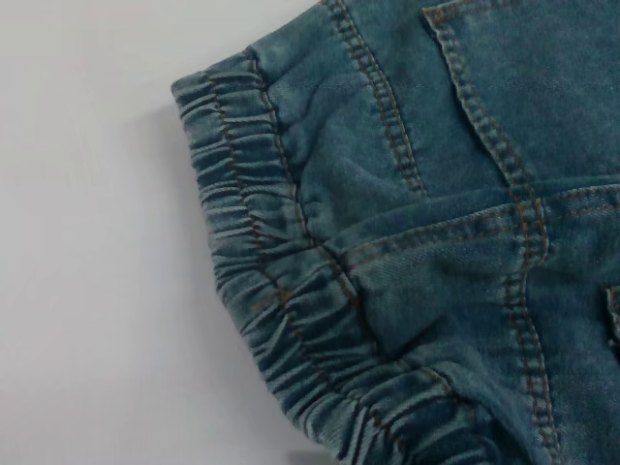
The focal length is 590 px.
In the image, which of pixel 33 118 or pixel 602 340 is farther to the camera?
pixel 33 118

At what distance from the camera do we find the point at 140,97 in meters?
0.36

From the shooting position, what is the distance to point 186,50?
36.9 cm

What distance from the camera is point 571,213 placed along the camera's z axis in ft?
0.94

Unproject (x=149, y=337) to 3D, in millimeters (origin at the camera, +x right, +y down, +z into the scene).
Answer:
(-79, 52, 303)

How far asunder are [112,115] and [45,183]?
0.06 metres

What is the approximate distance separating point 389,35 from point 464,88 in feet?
0.18

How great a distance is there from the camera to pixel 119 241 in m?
0.33

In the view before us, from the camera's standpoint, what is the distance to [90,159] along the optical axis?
34.6 centimetres

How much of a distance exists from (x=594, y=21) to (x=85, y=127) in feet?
1.00

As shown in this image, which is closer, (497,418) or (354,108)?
(497,418)

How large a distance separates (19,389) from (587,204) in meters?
0.29

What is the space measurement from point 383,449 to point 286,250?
0.11 m

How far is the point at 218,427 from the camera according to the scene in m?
0.28

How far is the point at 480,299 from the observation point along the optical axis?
28.6 cm

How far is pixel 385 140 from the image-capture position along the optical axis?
326mm

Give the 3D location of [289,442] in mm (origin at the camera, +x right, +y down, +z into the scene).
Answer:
(-7, 98, 279)

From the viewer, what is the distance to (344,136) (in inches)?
12.91

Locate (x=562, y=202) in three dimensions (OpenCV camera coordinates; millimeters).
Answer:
(126, -16, 289)

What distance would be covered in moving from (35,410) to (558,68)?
0.33 m
